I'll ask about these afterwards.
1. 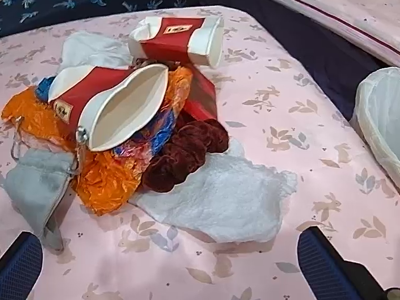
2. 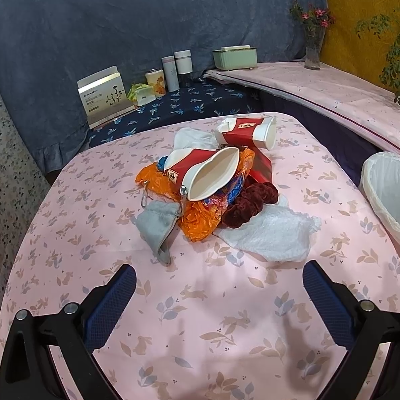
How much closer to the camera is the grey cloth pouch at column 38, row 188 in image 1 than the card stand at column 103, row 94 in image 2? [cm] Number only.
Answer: 49.1
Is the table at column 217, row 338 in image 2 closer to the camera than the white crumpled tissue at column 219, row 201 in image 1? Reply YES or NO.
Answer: YES.
